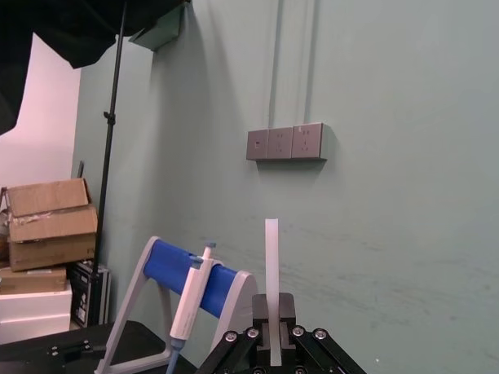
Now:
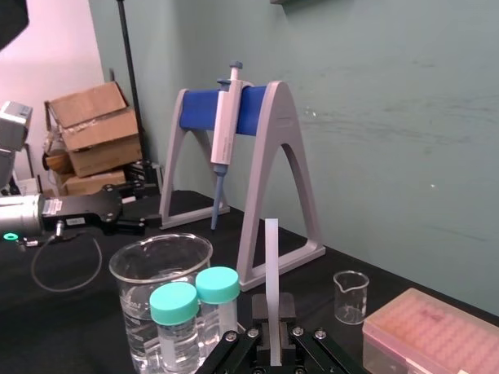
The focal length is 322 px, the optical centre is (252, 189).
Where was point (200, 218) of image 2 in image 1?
[146, 368]
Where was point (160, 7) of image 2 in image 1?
[145, 127]
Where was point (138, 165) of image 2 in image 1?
[84, 266]
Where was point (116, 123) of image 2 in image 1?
[72, 219]
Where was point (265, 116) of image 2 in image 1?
[230, 305]
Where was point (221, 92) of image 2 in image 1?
[192, 269]
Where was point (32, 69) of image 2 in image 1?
out of view
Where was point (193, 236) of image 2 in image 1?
out of view
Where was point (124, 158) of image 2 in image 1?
[71, 255]
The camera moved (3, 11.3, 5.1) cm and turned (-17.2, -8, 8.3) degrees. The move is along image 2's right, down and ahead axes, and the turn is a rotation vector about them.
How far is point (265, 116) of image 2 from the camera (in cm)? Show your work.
Match in image 1: (230, 305)
Lens distortion: small
Without the rotation = (230, 305) rotated by (17.2, 8, -8.3) degrees = (284, 203)
Parallax in y = 203 − 116 = 87 px
Pixels from centre = 203 − 189 = 14 px
Depth = (focal length × move down − pixels from centre × move ahead) / parallax = (322 × 11.3 − 14 × 5.1) / 87 = (3638.6 − 71.4) / 87 = 3567.2 / 87 = 41.0 cm
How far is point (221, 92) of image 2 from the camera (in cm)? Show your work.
Match in image 1: (192, 269)
Lens distortion: small
Without the rotation = (192, 269) rotated by (17.2, 8, -8.3) degrees = (244, 175)
Parallax in y = 175 − 92 = 83 px
Pixels from centre = 175 − 189 = -14 px
Depth = (focal length × move down − pixels from centre × move ahead) / parallax = (322 × 11.3 − (-14) × 5.1) / 83 = (3638.6 − (-71.4)) / 83 = 3710 / 83 = 44.7 cm
